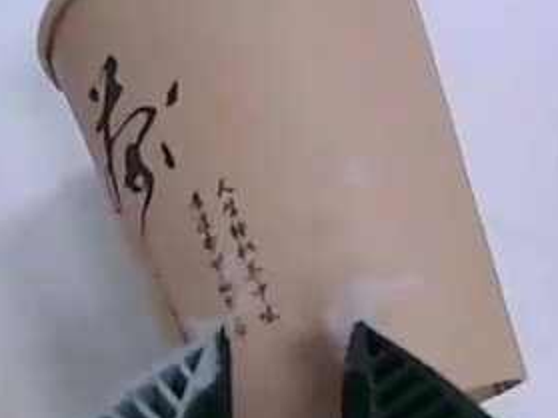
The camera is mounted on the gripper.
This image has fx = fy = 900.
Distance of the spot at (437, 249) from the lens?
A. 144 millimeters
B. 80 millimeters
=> A
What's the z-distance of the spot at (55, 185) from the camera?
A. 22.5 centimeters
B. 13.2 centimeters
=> A
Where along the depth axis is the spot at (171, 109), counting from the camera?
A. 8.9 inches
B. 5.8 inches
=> B
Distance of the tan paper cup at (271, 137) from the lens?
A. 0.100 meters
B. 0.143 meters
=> B
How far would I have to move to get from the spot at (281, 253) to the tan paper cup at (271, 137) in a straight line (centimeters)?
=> 1.9 centimeters
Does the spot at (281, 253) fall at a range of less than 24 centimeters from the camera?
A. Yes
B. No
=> A
